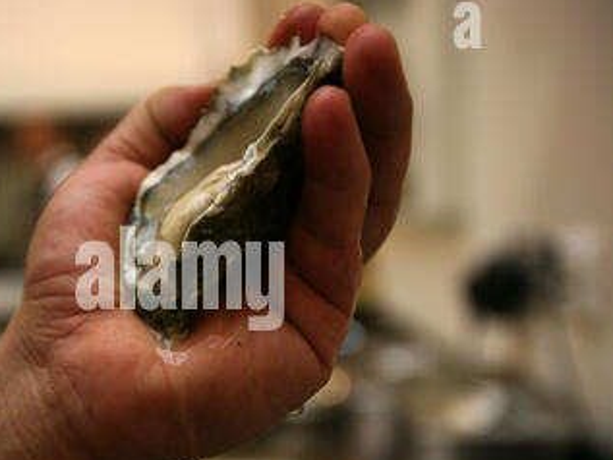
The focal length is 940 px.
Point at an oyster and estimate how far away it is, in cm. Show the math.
Pixel: (233, 169)
Opposite edges: (140, 312), (321, 37)
Span in pixels = √((321 − 140)² + (312 − 37)²) = 329 px
Actual span ≈ 9.5 cm
Depth = focal length × actual span ÷ span in pixels = 940 × 9.5 ÷ 329 = 27.1 cm
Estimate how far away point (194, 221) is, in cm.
26.8
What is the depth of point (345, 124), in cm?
24.5
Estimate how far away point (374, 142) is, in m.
0.256
